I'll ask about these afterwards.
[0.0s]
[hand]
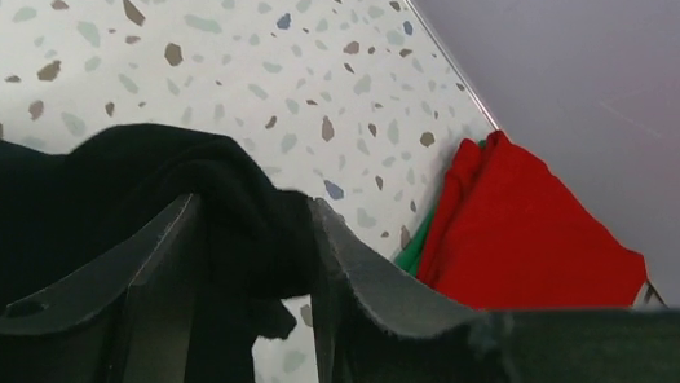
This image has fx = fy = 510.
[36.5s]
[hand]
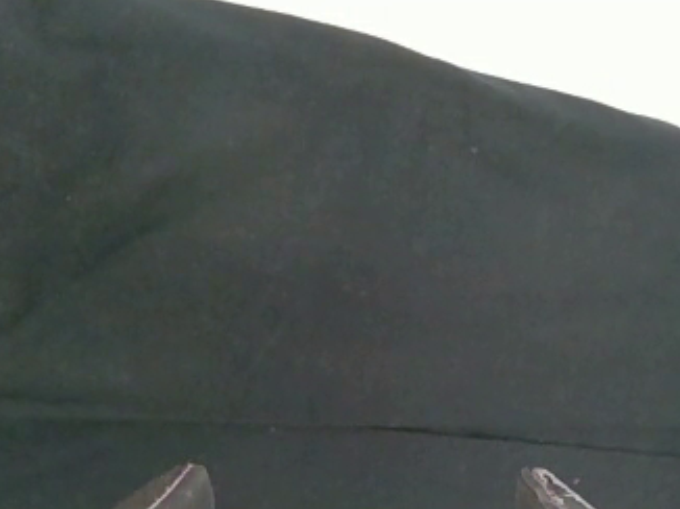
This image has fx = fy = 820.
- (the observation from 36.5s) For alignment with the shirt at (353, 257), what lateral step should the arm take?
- 0.9 cm to the left
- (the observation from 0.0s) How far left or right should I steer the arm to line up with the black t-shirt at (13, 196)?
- 14.9 cm to the left
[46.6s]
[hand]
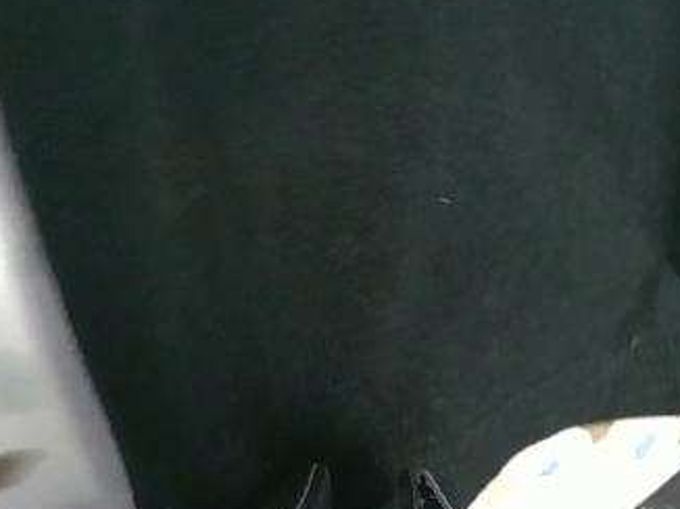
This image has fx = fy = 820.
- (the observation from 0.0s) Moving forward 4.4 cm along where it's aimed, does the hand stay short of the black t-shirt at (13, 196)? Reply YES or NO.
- YES
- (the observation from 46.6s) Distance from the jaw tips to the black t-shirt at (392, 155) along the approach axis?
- 3.1 cm
